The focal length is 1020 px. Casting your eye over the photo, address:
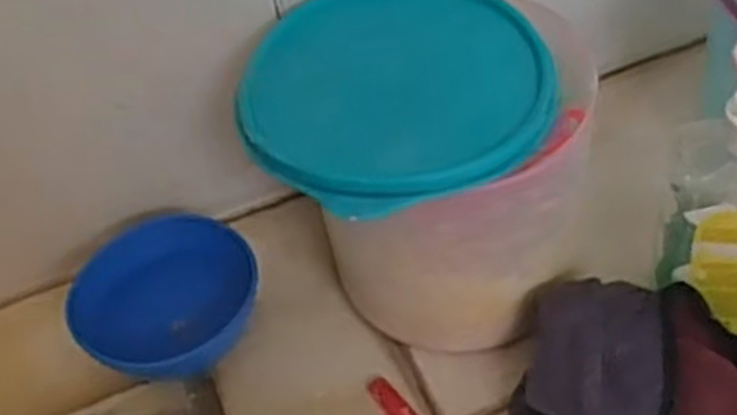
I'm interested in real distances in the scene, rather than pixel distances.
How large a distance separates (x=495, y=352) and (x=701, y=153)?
17.2 centimetres

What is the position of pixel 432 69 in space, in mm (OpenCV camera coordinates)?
(34, -73, 535)

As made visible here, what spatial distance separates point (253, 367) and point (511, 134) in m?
0.223

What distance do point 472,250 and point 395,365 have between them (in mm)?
121

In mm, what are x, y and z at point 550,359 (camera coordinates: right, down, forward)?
(98, 81, 548)

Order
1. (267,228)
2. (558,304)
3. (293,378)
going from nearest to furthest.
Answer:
(558,304) → (293,378) → (267,228)

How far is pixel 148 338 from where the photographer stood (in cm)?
58.4

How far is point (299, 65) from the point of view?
0.544 meters

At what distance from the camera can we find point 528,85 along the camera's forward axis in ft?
1.707

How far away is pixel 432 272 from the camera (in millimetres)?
538

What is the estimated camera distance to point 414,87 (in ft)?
1.734

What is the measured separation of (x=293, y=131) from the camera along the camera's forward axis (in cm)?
51.1

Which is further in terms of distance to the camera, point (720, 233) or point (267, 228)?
point (267, 228)

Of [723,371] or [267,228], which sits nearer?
[723,371]

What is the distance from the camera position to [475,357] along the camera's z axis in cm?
60.0

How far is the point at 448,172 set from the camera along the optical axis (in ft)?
1.622

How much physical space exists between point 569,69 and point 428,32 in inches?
3.21

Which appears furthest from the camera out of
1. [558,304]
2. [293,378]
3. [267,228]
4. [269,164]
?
[267,228]

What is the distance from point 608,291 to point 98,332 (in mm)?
282

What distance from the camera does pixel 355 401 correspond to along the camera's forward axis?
1.958 ft

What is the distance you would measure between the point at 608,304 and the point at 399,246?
117 millimetres

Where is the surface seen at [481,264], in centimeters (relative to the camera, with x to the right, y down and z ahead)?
(5.9, 2.9, 52.7)
